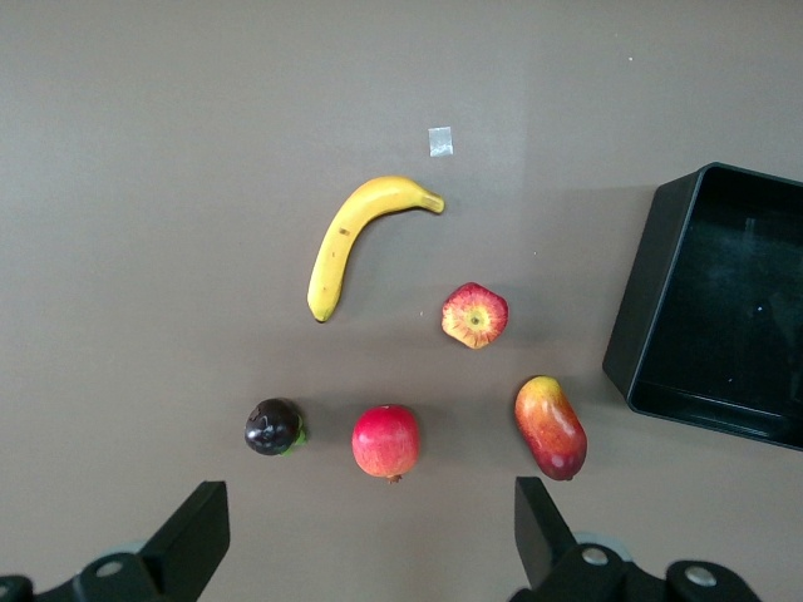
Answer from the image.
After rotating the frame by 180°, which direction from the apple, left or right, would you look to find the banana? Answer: right
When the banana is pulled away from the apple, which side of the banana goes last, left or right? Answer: right
